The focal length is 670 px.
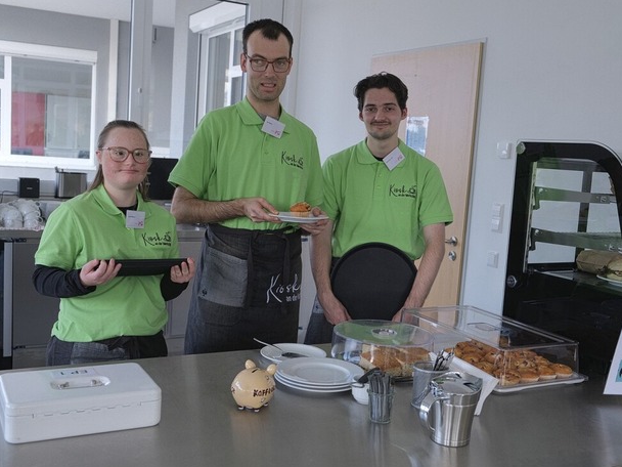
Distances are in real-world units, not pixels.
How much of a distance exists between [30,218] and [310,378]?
3.13 m

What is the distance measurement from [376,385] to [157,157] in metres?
4.51

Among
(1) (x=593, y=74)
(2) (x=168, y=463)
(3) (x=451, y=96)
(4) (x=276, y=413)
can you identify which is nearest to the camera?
(2) (x=168, y=463)

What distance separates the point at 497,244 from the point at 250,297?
2233 millimetres

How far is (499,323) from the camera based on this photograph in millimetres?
2032

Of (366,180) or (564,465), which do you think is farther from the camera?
(366,180)

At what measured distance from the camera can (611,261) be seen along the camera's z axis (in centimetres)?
188

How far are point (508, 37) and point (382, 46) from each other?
129 cm

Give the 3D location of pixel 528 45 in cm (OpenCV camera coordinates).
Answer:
(123, -106, 379)

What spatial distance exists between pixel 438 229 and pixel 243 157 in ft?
2.52

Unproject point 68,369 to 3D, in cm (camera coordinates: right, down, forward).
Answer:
(-54, 30, 149)

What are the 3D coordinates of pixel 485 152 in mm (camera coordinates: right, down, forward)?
(1070, -499, 4093)

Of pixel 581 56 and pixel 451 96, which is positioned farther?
pixel 451 96

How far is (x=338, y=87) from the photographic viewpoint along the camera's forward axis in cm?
553

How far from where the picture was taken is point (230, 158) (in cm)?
224

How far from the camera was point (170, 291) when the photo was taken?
207 cm

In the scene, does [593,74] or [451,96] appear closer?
[593,74]

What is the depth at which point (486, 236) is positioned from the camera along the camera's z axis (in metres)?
4.08

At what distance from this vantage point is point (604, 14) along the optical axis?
11.0ft

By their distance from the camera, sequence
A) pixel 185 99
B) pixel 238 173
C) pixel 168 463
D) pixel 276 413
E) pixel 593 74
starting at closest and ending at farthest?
pixel 168 463, pixel 276 413, pixel 238 173, pixel 593 74, pixel 185 99

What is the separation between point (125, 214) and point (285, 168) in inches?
22.5

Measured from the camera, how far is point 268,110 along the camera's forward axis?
7.58 feet

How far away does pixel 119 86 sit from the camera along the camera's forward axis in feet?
18.8
